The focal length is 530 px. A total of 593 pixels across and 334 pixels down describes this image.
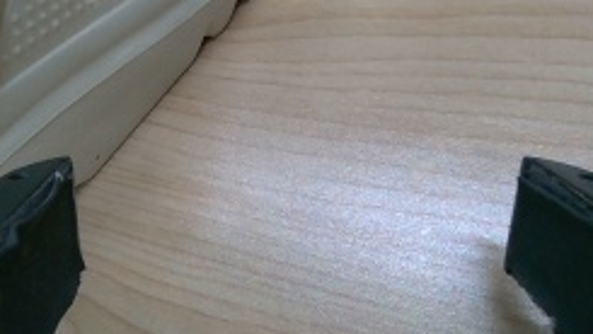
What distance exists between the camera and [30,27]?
0.105m

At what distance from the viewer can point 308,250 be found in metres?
0.124

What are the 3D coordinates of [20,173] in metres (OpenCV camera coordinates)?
(-0.045, 0.001, 0.082)

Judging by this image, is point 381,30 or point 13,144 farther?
point 381,30

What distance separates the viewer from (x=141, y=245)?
13.0 cm

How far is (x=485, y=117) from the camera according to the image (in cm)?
13.2

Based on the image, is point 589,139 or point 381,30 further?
point 381,30

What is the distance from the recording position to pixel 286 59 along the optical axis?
148 millimetres

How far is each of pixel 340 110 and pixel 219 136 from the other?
3.3 centimetres

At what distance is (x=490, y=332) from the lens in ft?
0.368

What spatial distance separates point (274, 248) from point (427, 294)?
1.39 inches

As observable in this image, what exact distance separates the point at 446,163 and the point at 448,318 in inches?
1.40

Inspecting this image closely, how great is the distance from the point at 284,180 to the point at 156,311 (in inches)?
1.74

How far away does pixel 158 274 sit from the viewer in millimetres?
127

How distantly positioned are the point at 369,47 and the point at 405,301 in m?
0.068

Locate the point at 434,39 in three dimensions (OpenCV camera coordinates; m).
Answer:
(0.036, -0.034, 0.143)

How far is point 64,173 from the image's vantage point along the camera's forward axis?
0.084m

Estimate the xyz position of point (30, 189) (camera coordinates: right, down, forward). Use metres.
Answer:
(-0.041, 0.004, 0.077)

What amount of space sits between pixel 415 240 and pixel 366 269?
13 mm

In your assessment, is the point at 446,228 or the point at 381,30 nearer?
the point at 446,228

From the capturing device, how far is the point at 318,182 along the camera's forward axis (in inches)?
5.15
